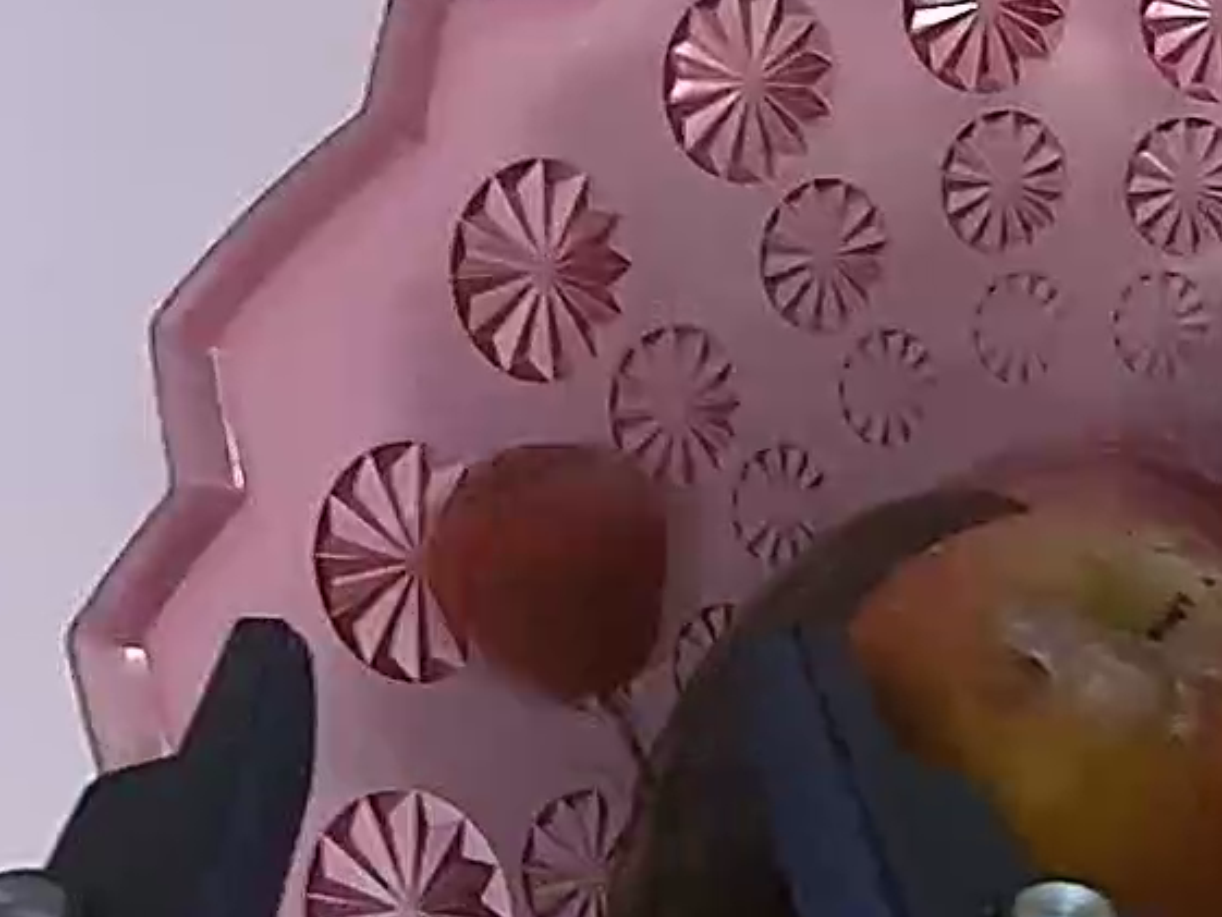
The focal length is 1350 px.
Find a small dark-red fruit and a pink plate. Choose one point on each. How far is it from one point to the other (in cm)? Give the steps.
Small dark-red fruit: at (552, 569), depth ~ 17.4 cm
Pink plate: at (308, 199), depth ~ 15.8 cm
Offset across the image ~ 5.6 cm
Depth offset = 17.4 - 15.8 = 1.6 cm
Straight-line distance = sqrt(offset across the image**2 + depth offset**2) = sqrt(5.6**2 + 1.6**2) = 5.8 cm
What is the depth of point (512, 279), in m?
0.175
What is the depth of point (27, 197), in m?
0.235
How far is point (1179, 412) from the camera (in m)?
0.208
